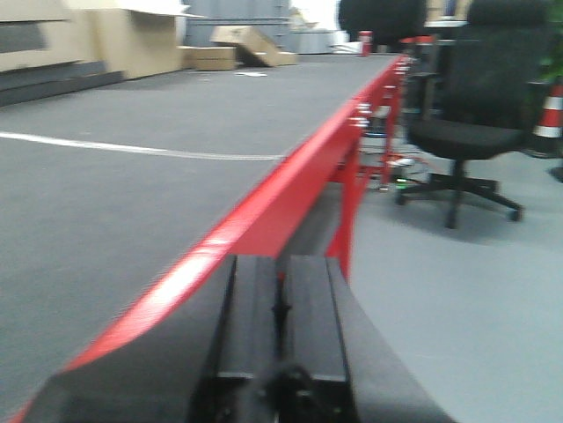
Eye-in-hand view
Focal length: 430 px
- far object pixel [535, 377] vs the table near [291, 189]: pixel [535, 377]
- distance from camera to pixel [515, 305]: 1.917 meters
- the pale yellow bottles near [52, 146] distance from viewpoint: pale yellow bottles not found
